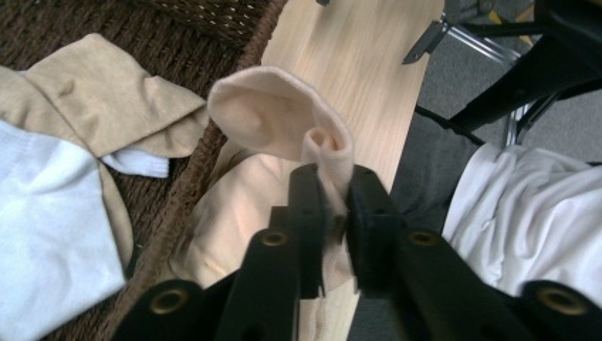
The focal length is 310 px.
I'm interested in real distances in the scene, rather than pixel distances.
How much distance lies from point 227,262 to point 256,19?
0.606ft

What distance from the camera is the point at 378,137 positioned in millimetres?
316

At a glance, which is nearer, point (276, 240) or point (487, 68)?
point (276, 240)

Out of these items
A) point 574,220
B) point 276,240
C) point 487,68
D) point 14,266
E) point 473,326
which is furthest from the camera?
point 487,68

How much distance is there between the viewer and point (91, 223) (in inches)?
8.49

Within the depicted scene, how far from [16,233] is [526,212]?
452 mm

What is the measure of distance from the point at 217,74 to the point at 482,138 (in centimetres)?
108.8

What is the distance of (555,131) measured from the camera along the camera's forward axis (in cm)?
119.0

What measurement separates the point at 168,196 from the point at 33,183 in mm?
85

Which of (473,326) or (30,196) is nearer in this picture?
(473,326)

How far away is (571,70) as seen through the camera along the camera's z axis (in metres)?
0.363

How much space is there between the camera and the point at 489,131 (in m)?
1.109

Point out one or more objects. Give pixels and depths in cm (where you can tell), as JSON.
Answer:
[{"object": "tan sock", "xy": [91, 100], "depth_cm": 22.7}, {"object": "white sock", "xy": [44, 206], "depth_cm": 20.9}, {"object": "basket", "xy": [215, 158]}]

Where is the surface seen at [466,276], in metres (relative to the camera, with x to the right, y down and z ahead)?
(0.031, 0.020, 0.058)

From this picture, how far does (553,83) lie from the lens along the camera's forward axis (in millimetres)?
395

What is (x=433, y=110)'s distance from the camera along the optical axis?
3.537ft

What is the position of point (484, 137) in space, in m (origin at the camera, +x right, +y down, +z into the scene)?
(0.655, -0.120, 1.094)

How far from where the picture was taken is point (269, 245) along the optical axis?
0.068 metres
